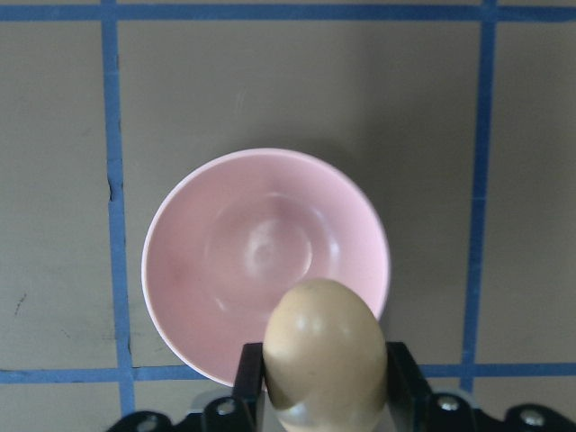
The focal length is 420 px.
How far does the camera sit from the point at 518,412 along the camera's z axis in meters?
0.105

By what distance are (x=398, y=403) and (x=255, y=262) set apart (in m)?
0.150

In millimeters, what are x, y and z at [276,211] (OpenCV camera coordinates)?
(-10, -2, 265)

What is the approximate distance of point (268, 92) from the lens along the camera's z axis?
26.7 cm

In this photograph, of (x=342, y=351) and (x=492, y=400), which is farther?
(x=492, y=400)

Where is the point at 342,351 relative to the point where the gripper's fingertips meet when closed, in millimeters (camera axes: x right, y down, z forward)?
(5, -13, -20)

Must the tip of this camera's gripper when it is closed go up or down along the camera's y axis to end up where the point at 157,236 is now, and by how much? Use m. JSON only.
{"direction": "up", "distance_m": 0.047}

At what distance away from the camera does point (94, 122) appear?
268 millimetres

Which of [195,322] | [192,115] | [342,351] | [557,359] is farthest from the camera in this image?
[557,359]

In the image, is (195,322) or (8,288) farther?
(8,288)

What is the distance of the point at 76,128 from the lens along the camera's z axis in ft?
0.880

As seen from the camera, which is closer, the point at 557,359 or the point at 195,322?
the point at 195,322

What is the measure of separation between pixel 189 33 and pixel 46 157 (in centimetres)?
12.3

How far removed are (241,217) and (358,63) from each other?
0.404 ft

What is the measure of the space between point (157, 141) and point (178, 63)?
2.03 inches

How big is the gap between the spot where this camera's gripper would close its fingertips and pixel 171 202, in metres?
0.117

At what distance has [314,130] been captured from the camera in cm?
27.0

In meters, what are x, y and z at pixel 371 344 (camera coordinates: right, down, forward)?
(0.028, 0.045, 0.145)

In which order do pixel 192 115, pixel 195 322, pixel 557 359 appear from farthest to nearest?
pixel 557 359 > pixel 192 115 > pixel 195 322

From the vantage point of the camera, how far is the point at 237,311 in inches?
10.53

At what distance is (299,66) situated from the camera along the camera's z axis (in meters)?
0.265

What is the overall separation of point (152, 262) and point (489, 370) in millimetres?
239

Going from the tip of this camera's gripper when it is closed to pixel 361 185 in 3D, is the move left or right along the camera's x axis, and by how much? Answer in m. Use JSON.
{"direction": "right", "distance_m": 0.034}

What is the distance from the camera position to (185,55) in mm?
264

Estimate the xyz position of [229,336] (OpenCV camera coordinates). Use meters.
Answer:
(-0.038, 0.074, 0.254)

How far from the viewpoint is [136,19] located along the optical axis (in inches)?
10.25

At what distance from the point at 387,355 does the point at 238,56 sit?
202 mm
